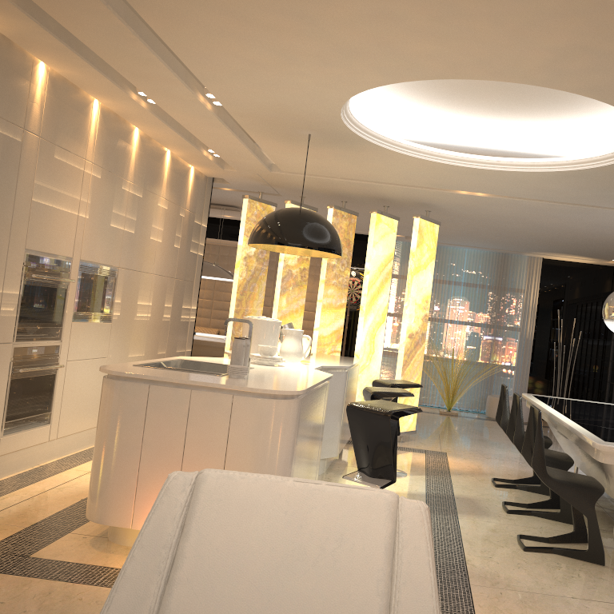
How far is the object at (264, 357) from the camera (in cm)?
496.7
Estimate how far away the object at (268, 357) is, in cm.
496.8
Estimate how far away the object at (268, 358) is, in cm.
496.7
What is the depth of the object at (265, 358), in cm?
496.7
